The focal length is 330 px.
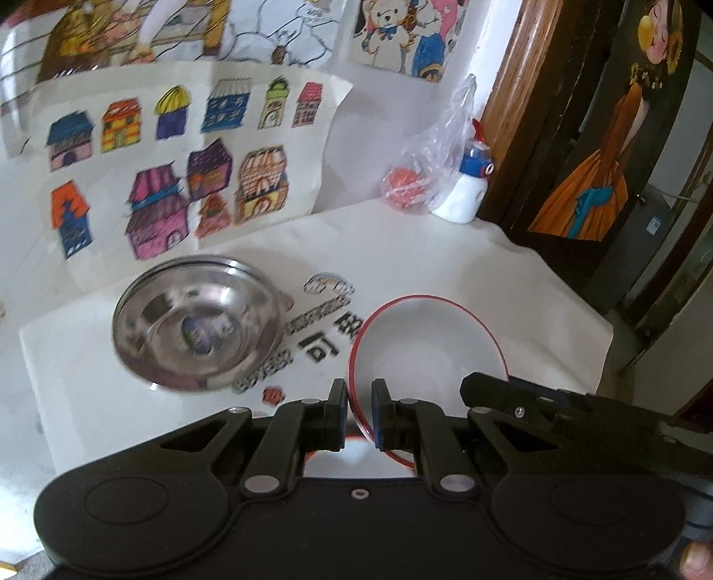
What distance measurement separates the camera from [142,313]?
27.4cm

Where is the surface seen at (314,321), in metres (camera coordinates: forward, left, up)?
(0.358, 0.049, -0.015)

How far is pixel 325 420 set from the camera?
10.2cm

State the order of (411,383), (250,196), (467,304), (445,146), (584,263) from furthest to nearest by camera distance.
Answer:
(584,263) > (445,146) > (467,304) > (250,196) > (411,383)

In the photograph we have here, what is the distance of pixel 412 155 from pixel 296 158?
8.53 inches

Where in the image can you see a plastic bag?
[428, 174]

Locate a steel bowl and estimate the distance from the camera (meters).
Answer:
[198, 324], 0.302 meters

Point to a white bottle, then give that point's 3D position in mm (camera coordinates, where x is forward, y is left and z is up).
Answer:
(464, 196), at (571, -193, 204)

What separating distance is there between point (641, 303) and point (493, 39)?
7.604 feet

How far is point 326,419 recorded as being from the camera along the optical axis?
0.337 ft

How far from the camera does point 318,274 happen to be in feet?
1.362

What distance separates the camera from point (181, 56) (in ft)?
0.709

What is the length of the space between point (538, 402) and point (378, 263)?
354mm

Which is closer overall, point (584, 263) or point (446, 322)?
point (446, 322)

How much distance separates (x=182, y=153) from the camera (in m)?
0.293

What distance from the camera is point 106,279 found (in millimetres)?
303

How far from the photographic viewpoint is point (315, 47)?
1.026ft

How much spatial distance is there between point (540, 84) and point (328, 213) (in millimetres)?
520

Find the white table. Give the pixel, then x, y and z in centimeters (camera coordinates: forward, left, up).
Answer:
(446, 250), at (53.5, -14.4, 9.5)

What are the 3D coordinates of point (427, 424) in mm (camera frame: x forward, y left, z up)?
(91, -19, -34)

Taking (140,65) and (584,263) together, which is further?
(584,263)
